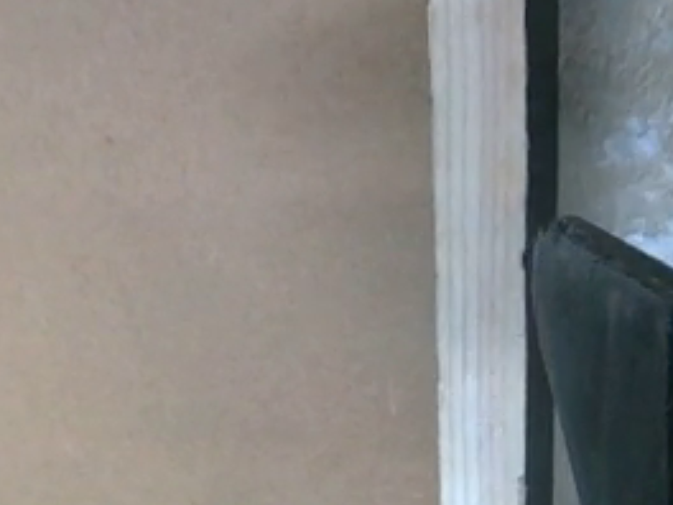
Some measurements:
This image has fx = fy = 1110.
Q: i need the depth for point (29, 85)
[A] 9 inches [B] 4 inches
A: [A]
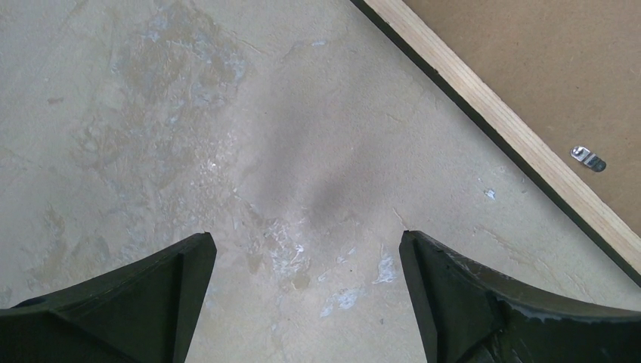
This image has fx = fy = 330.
Q: i need the depth for point (94, 138)
[A] 9 inches [B] 31 inches [C] 5 inches [D] 17 inches
A: [A]
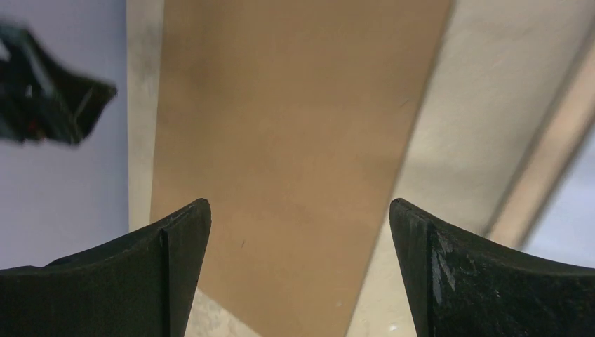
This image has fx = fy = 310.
Q: i need the depth for point (94, 49)
[A] 33 inches [B] 16 inches [C] 143 inches [D] 69 inches
A: [B]
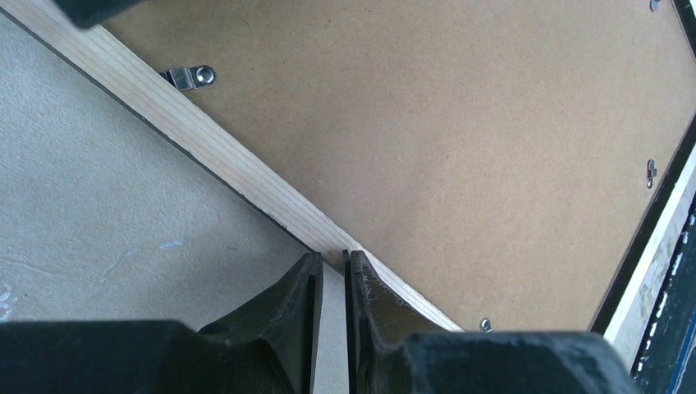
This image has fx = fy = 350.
Q: i need the depth for point (650, 350)
[A] 51 inches [B] 25 inches [C] 12 inches
A: [C]
